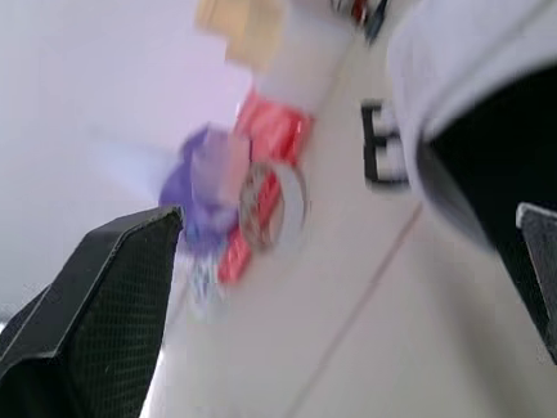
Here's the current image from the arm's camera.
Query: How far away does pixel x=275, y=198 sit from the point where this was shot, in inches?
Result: 17.2
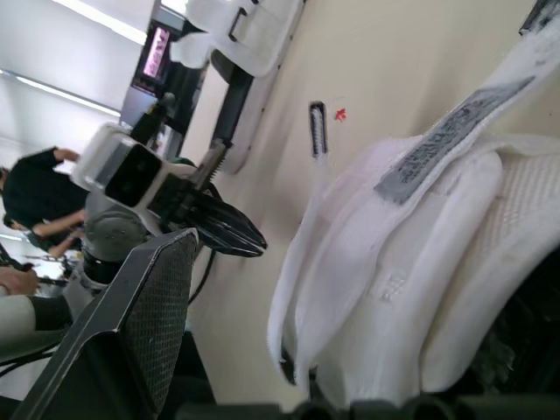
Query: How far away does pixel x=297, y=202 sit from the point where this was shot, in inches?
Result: 11.0
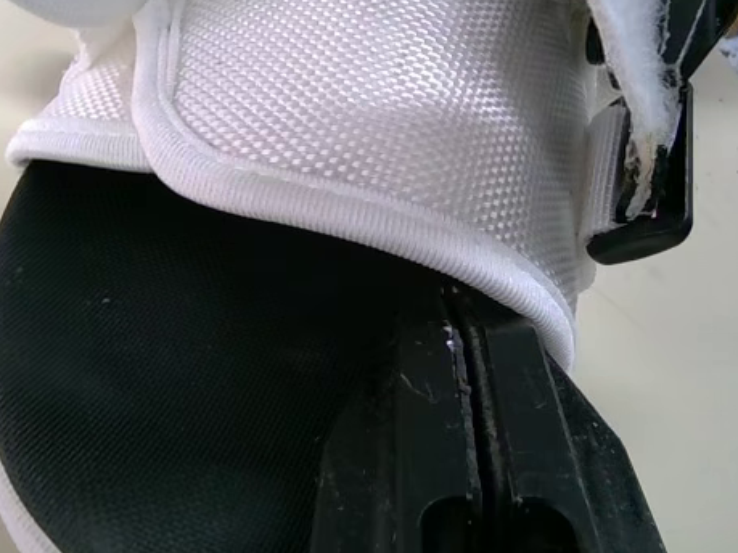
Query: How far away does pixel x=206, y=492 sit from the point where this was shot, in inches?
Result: 3.4
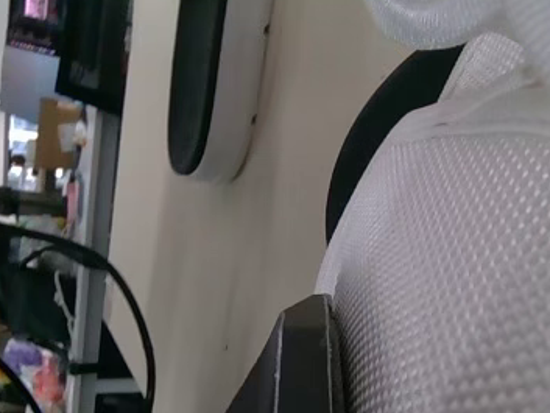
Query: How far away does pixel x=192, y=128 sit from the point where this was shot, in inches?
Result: 13.3
